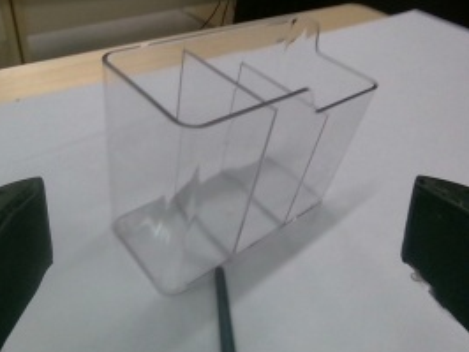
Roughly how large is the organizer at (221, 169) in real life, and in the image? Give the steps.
Actual size ≈ 13.0 cm
Edge pixels: (110, 178), (353, 131)
Size in the image = √((353 − 110)² + (178 − 131)²) = 248 px
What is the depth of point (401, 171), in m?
0.286
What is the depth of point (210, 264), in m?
0.195
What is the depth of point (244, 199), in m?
0.174
